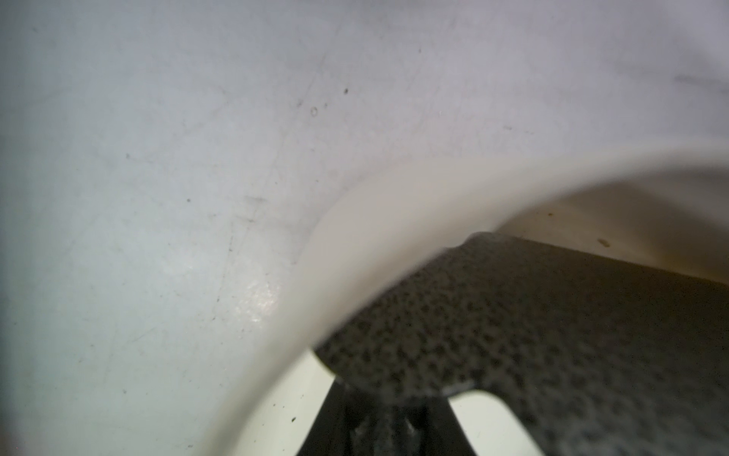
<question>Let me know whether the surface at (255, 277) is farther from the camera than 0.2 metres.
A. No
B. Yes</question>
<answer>A. No</answer>
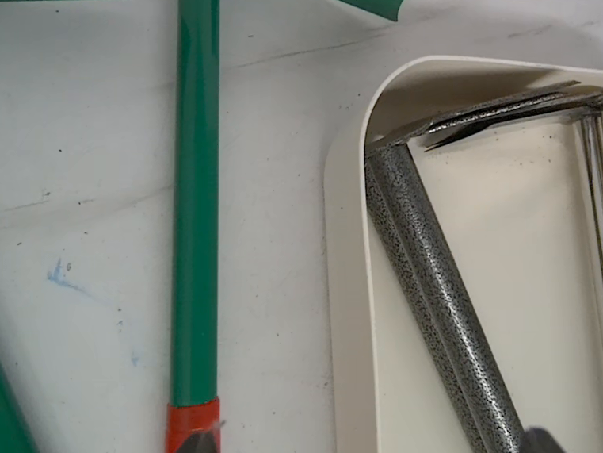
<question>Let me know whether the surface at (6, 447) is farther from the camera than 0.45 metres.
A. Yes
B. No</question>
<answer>B. No</answer>
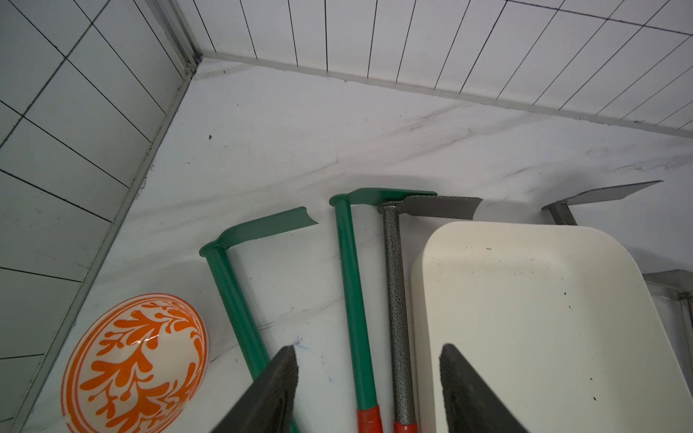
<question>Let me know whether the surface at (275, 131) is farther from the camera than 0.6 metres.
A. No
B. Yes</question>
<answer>A. No</answer>
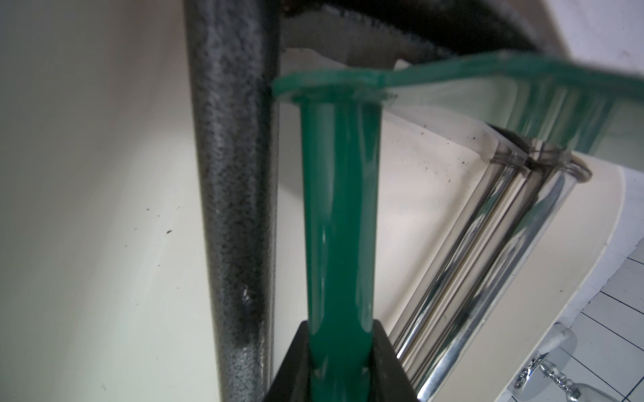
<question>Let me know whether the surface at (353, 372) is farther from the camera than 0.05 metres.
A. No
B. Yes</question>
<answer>B. Yes</answer>
